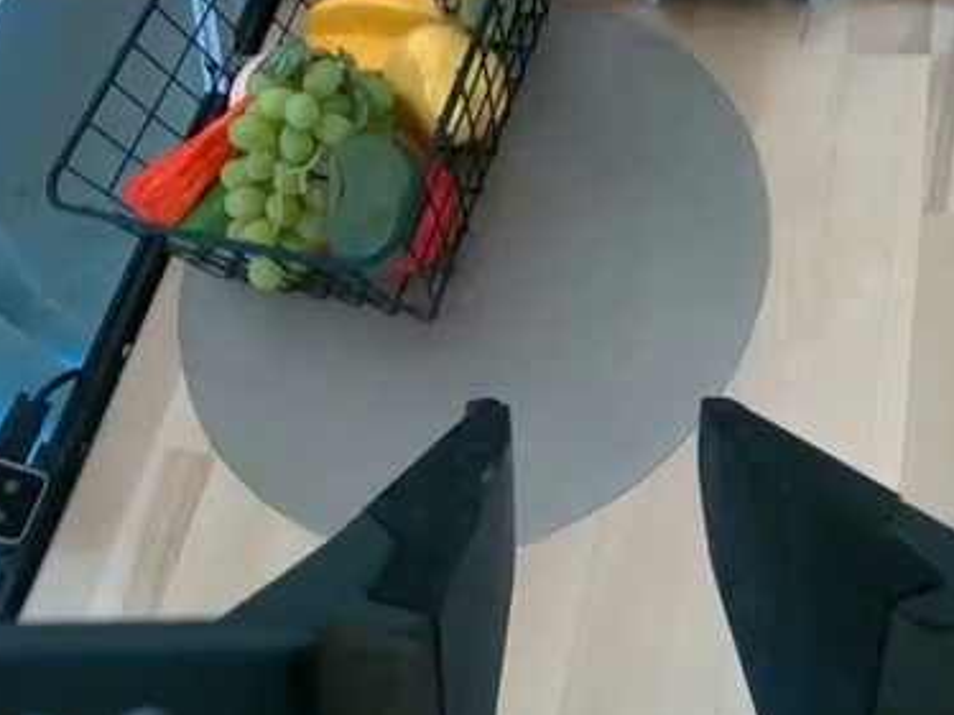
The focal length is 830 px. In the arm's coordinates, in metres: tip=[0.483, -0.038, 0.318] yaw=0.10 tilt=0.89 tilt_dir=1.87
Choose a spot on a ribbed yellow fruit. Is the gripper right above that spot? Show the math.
Ribbed yellow fruit: pixel (424, 57)
Going straight down, the gripper lands at: (716, 672)
Gap right in the image ≈ -0.128 m
Gap up in the image ≈ 0.324 m
Image right, in the arm's axes = (cos(yaw), sin(yaw)) = (cos(0.10), sin(0.10)) = (0.995, 0.100)
Image up, in the arm's axes = (-sin(yaw), cos(yaw)) = (-0.100, 0.995)
Move = gap right × image right + gap up × image up = -0.128 × (0.995, 0.100) + 0.324 × (-0.100, 0.995) = (-0.160, 0.310) m
New position = tip + move = (0.483, -0.038) + (-0.160, 0.310) = (0.323, 0.272) m
Length of the move = √((-0.160)² + 0.310²) = 0.349 m
Lined up (within 0.02 m)? 0.349 ≥ 0.02, so no
